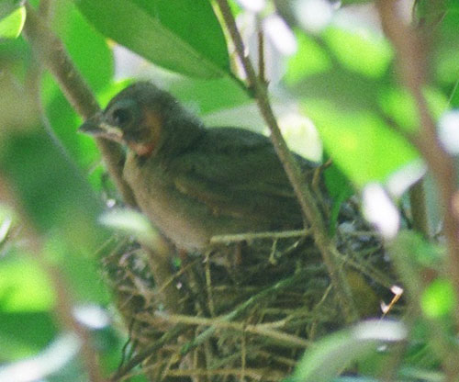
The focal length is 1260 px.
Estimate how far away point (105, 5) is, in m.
0.45
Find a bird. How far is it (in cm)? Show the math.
Location: (196, 169)
Endpoints: (95, 114), (299, 228)
Apparent size = sqrt((299 - 95)^2 + (228 - 114)^2) = 234 px
Actual size: about 10.4 cm
Distance = focal length * actual size / apparent size = 1260 * 10.4 / 234 = 56.0 cm
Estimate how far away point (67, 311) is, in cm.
29.4
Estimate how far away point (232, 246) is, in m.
0.54
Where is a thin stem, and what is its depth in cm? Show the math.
Location: (74, 91)
Endpoints: (25, 5), (135, 205)
Apparent size = sqrt((135 - 25)^2 + (205 - 5)^2) = 228 px
Actual size: about 9.0 cm
Distance = focal length * actual size / apparent size = 1260 * 9.0 / 228 = 49.7 cm
